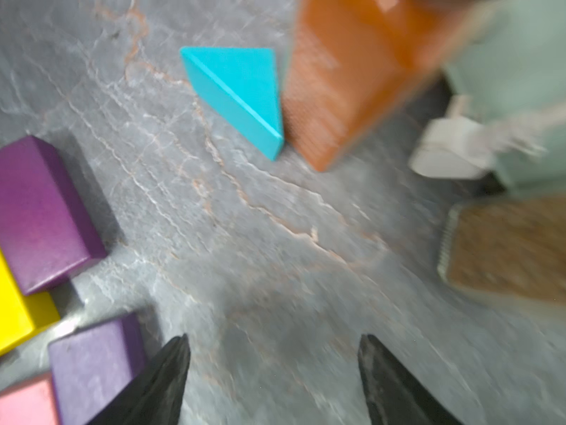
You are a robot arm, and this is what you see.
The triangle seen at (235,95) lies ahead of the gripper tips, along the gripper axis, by two inches.
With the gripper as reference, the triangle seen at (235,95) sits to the left.
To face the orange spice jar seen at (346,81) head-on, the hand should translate one inch right and three inches up.
